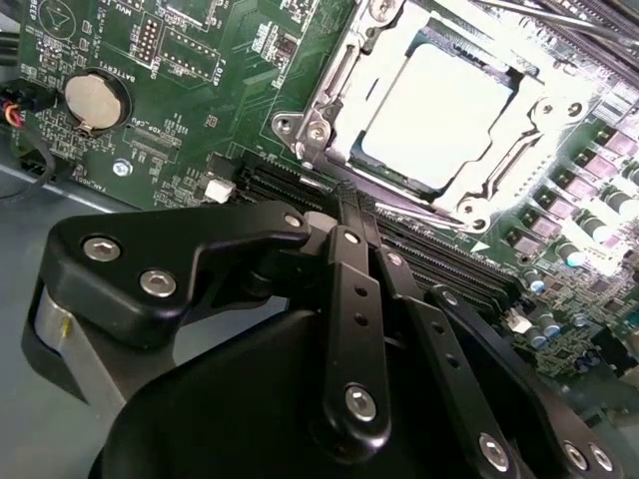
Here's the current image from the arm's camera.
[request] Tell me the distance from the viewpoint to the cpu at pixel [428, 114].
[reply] 14.1 cm
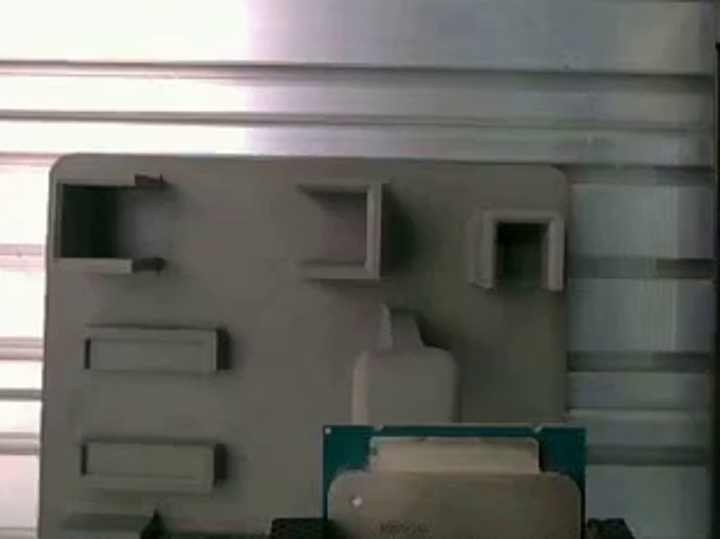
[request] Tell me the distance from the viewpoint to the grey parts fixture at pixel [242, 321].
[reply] 39.1 cm
